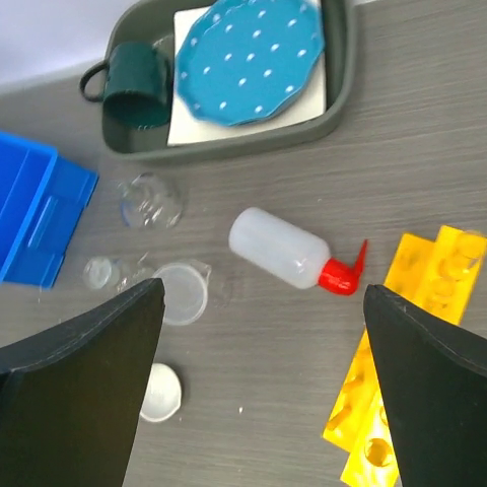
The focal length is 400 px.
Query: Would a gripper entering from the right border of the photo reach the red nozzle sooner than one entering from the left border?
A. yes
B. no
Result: A.
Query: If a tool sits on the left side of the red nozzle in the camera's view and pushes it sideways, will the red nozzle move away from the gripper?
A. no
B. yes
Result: B.
